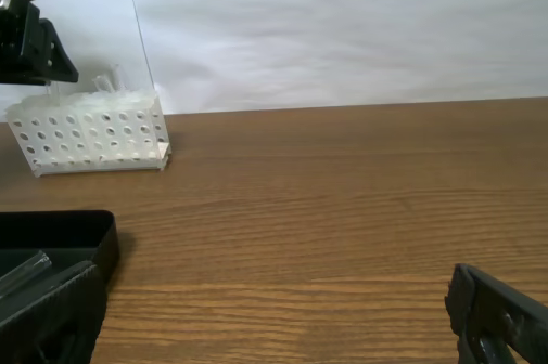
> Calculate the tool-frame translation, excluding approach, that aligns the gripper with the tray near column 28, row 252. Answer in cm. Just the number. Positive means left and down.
(24.8, 16.0)
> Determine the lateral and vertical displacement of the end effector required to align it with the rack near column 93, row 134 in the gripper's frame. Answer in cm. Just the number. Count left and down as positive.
(23.6, 9.3)
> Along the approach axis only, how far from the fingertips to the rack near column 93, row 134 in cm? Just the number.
34.2
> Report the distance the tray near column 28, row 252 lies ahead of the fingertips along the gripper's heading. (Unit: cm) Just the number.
19.4
